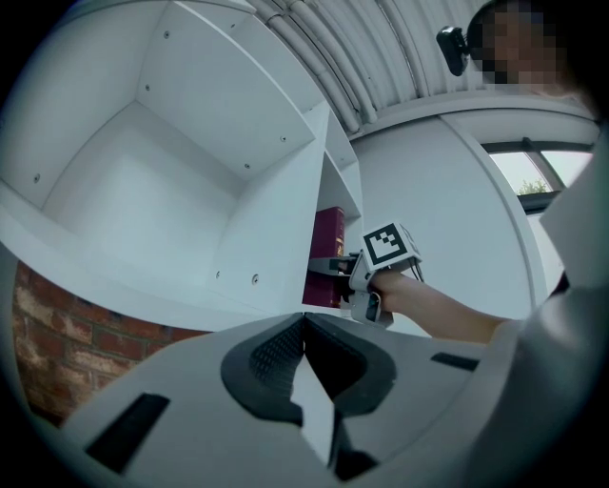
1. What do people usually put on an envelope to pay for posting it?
A postage stamp
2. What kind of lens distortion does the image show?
Wide-angle fisheye distortion
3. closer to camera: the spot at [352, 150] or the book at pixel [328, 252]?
The book at pixel [328, 252], by the look of it.
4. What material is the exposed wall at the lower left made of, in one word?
Brick
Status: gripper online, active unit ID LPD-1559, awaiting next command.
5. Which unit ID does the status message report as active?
LPD-1559
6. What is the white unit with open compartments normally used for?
It is used for storing or displaying things such as books.
